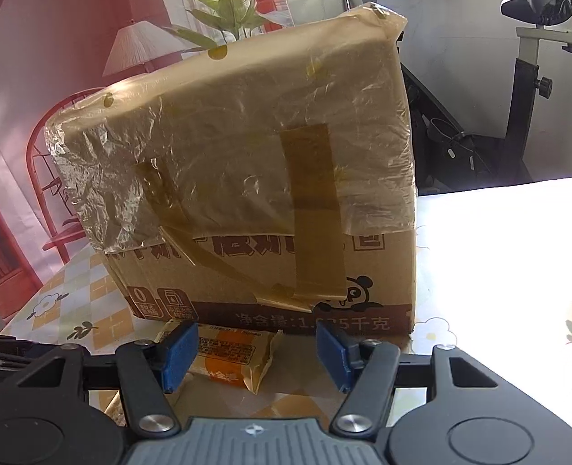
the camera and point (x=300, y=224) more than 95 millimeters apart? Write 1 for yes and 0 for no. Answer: 1
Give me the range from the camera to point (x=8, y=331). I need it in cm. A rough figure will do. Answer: 37 centimeters
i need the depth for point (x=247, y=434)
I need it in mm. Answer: 52 millimeters
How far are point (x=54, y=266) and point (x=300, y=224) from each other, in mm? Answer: 891 millimeters
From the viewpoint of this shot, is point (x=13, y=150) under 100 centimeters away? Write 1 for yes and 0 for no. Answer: 1
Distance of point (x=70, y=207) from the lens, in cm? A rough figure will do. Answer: 78 centimeters
